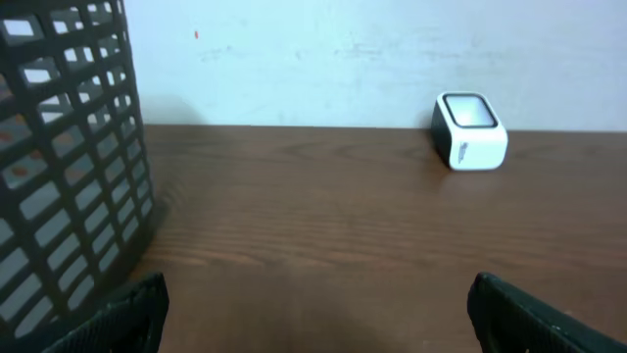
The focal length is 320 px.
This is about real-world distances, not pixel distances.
The straight-line distance between pixel 489,247 and pixel 74,201 is 40.0 centimetres.
The image puts pixel 259,129 at a depth of 61.3 centimetres.
Between pixel 256,37 and pixel 48,187, the one lying at greater depth is pixel 256,37.
Taking depth into account, pixel 48,187 and pixel 511,334 are 25.2 centimetres apart.
